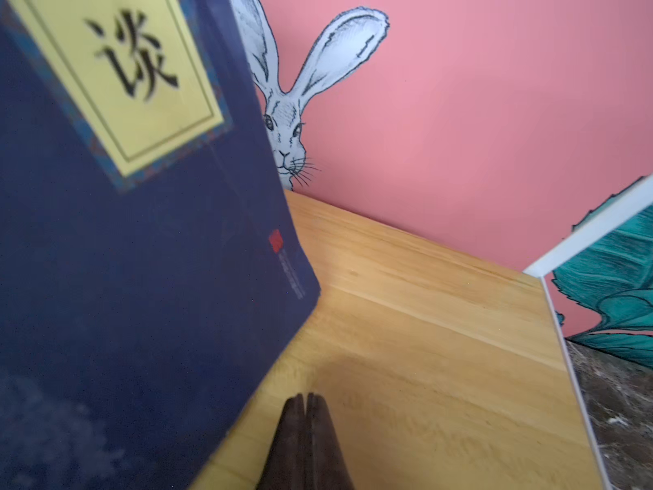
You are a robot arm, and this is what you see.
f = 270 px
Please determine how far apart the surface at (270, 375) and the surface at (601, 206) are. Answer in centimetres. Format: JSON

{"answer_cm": 38.3}

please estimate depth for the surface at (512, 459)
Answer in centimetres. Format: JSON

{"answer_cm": 11.3}

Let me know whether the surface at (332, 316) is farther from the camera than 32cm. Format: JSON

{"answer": false}

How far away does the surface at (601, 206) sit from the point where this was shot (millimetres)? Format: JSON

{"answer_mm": 318}

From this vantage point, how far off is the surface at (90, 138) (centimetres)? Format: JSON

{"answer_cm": 4.8}

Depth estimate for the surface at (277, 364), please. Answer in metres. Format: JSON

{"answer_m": 0.112}

